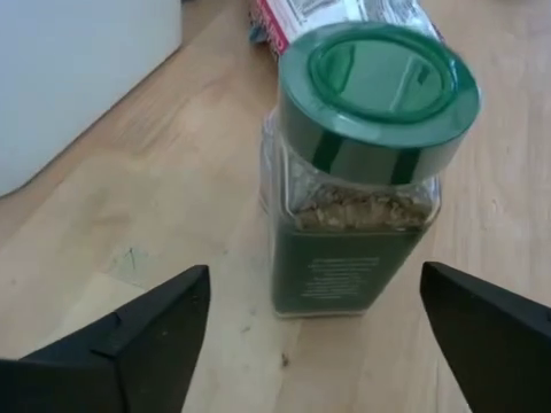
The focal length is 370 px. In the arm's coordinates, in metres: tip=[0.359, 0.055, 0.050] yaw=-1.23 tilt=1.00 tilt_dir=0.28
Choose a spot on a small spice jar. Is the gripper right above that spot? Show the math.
Small spice jar: pixel (379, 108)
Going straight down, the gripper lands at: (312, 274)
Offset right in the image: about 0.007 m
Offset up in the image: about 0.011 m
Image right, in the arm's axes = (cos(yaw), sin(yaw)) = (cos(-1.23), sin(-1.23)) = (0.334, -0.942)
Image up, in the arm's axes = (-sin(yaw), cos(yaw)) = (0.942, 0.334)
Move = offset right * image right + offset up * image up = 0.007 * (0.334, -0.942) + 0.011 * (0.942, 0.334) = (0.013, -0.003) m
Target = tip + move = (0.359, 0.055) + (0.013, -0.003) = (0.372, 0.052) m
Length of the move = sqrt(0.013^2 + (-0.003)^2) = 0.013 m
Lined up (within 0.02 m)? 0.013 < 0.02, so yes
